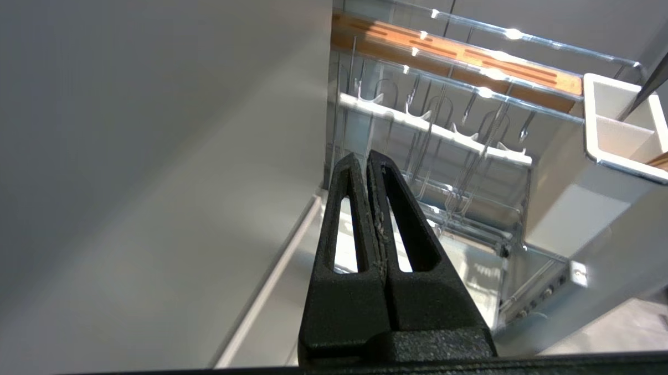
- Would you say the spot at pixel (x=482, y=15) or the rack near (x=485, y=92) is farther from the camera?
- the spot at pixel (x=482, y=15)
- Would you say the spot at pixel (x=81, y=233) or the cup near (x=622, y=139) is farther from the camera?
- the cup near (x=622, y=139)
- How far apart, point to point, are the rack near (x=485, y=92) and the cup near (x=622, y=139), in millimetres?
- 150 millimetres
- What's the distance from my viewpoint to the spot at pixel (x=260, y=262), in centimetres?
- 35.6 centimetres
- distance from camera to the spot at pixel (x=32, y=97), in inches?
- 4.4 inches
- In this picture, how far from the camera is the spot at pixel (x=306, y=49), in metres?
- 0.285 metres
